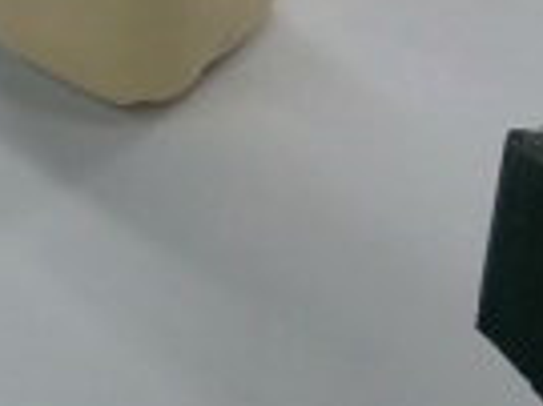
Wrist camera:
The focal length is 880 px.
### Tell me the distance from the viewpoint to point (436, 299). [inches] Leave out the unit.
9.2

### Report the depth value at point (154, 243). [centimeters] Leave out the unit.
23.8

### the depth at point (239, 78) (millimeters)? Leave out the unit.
286

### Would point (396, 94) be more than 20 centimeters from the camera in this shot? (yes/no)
Yes.

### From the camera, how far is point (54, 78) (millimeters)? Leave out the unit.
279

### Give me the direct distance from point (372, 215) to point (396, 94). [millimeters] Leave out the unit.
53

